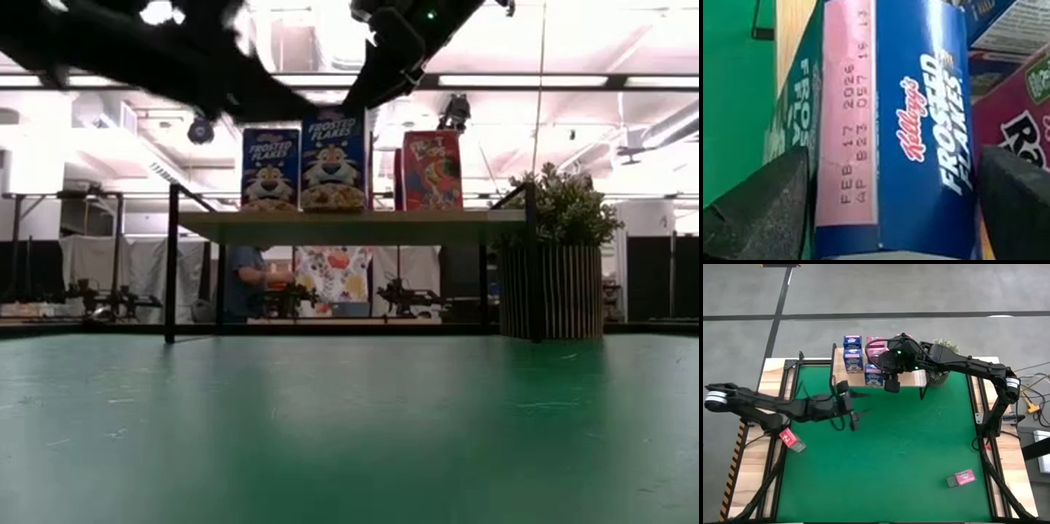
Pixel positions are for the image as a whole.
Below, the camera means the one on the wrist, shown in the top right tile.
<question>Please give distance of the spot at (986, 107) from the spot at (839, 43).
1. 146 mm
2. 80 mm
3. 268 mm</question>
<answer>2</answer>
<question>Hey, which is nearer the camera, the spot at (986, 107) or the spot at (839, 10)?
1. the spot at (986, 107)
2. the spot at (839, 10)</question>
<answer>2</answer>
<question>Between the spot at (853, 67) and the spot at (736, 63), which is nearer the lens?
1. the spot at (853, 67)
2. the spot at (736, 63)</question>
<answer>1</answer>
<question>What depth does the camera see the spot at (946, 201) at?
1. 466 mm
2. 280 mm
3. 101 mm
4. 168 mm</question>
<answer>3</answer>
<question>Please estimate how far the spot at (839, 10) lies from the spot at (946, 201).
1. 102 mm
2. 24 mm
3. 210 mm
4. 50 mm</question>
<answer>4</answer>
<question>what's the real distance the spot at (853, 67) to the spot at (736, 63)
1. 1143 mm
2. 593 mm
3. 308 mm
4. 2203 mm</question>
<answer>3</answer>
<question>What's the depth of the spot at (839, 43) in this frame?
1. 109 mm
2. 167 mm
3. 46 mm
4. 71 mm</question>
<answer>1</answer>
